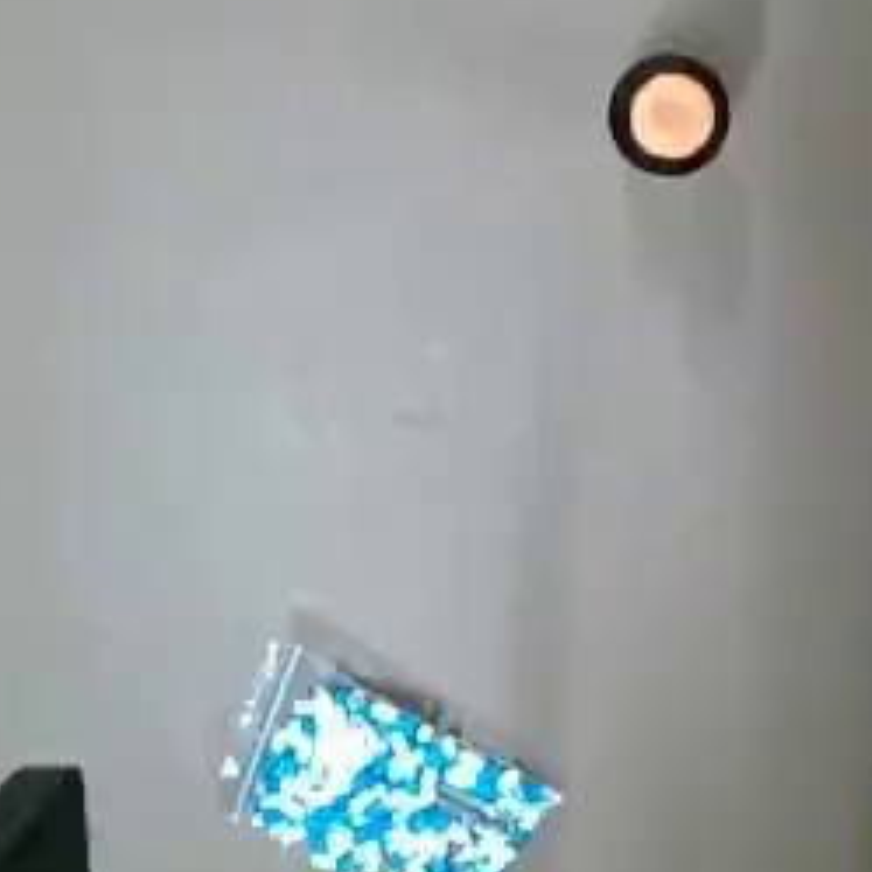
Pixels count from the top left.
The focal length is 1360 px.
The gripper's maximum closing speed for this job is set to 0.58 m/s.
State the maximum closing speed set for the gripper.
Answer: The maximum closing speed is set to 0.58 m/s.
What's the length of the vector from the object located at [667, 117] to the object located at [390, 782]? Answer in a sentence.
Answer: It comes to 0.33 m.
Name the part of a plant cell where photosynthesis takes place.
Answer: The chloroplast
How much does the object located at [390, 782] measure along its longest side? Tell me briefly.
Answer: 0.14 m.
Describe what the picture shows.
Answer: A clear bag with a blue-and-white pattern or contents and a round black-rimmed object with a pale orange center sit on a plain grey surface, with a dark shape at the lower-left corner.
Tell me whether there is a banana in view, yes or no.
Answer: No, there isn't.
